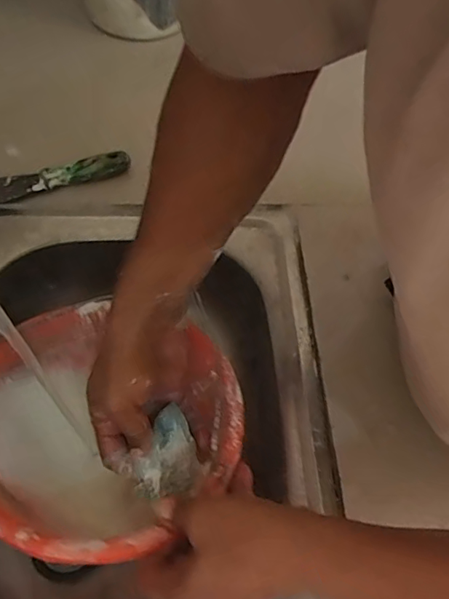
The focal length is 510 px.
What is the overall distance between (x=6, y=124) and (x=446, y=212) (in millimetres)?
651

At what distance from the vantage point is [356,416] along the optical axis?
46.7 cm

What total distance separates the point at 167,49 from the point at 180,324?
551 mm

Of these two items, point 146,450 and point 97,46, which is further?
point 97,46

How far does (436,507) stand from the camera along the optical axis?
0.425 meters

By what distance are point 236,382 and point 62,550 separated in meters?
0.193

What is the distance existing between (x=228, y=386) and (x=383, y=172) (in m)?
0.250

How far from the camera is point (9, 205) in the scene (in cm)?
58.9

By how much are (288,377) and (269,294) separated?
99 millimetres

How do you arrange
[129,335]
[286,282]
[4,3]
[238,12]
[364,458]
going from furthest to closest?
[4,3]
[286,282]
[364,458]
[129,335]
[238,12]

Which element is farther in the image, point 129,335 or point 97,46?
point 97,46

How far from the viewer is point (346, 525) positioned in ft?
0.986

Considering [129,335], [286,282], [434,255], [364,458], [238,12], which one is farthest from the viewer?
[286,282]

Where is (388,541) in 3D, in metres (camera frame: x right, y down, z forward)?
(0.093, 0.138, 0.285)

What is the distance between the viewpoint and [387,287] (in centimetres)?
54.8

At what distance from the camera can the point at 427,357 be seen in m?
0.295

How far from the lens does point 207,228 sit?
1.358 feet

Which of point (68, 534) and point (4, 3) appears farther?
point (4, 3)

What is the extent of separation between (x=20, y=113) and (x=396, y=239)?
60.5 centimetres

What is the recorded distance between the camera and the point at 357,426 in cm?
46.2

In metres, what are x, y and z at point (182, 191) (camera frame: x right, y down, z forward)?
(-0.032, -0.080, 0.383)

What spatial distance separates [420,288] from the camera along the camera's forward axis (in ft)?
0.891

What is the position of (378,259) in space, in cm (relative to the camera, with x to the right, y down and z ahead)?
(16.4, -4.2, 55.6)
